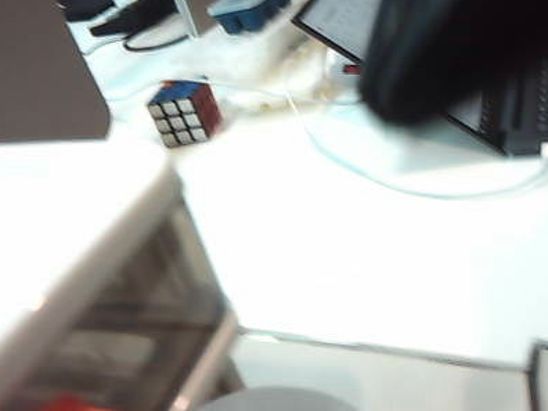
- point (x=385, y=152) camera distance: 62.1 centimetres
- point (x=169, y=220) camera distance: 15.9 centimetres
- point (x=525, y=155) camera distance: 54.1 centimetres
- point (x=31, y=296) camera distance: 12.8 centimetres
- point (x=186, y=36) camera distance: 117.0 centimetres
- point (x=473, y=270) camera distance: 44.7 centimetres
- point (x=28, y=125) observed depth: 66.3 centimetres
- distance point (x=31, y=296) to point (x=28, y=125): 58.0 centimetres
